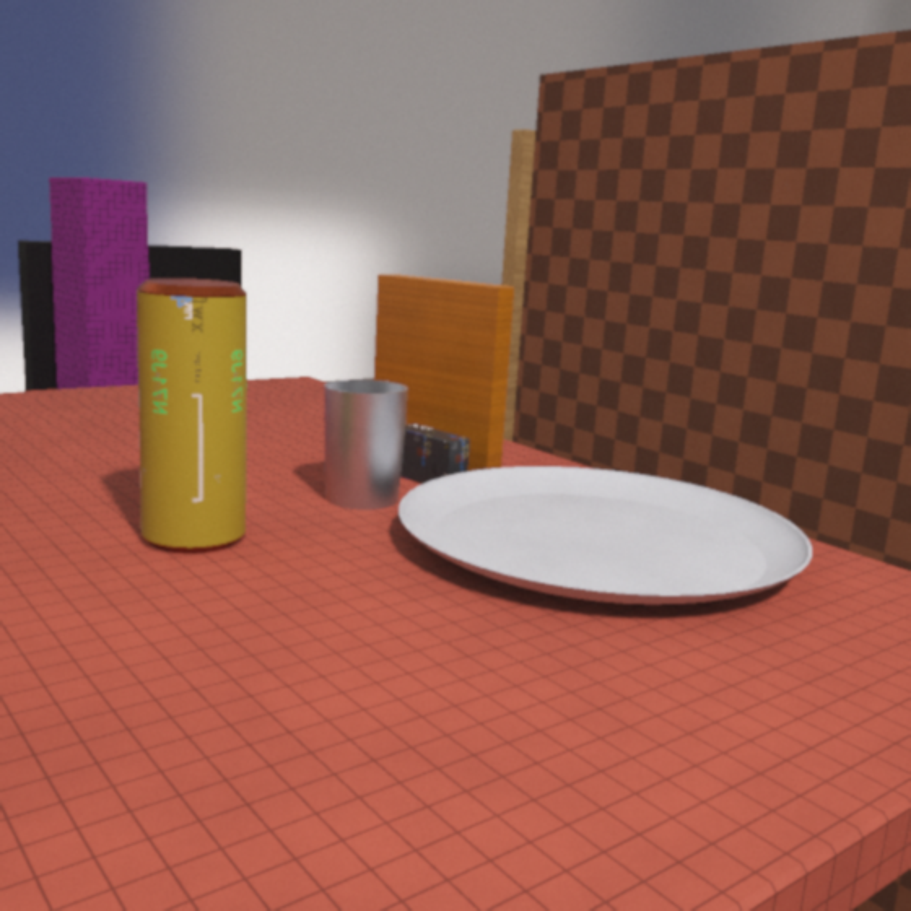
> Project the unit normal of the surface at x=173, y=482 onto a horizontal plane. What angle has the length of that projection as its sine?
Approx. 90°.
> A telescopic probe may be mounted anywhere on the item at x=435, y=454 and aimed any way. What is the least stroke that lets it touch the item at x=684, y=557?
Approx. 1.4 centimeters.
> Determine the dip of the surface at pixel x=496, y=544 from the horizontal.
Approx. 0°.
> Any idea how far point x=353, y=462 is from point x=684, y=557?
Approx. 19.7 centimeters.
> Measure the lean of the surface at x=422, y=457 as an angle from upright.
Approx. 0°.
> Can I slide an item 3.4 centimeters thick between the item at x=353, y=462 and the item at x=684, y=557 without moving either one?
No.
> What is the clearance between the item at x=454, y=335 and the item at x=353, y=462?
Approx. 5.9 centimeters.
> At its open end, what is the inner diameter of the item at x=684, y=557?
Approx. 21.9 centimeters.
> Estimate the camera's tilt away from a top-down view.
Approx. 76°.
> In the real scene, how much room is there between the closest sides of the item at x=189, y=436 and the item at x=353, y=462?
Approx. 7.0 centimeters.
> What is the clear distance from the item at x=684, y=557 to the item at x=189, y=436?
Approx. 8.1 centimeters.
